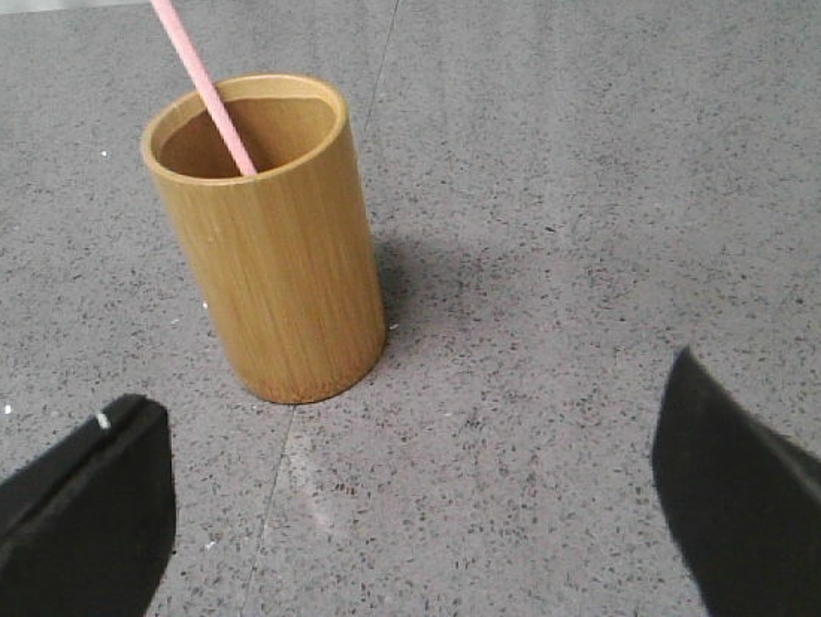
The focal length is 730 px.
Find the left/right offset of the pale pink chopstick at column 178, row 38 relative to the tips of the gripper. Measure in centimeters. Left by 9.3 centimeters
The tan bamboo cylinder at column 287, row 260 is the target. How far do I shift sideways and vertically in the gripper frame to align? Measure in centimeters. Left by 4.6 centimeters, down by 3.7 centimeters
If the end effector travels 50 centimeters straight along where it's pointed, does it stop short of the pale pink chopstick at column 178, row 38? Nope
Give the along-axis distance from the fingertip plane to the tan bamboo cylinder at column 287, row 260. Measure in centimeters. ~16.9 centimeters
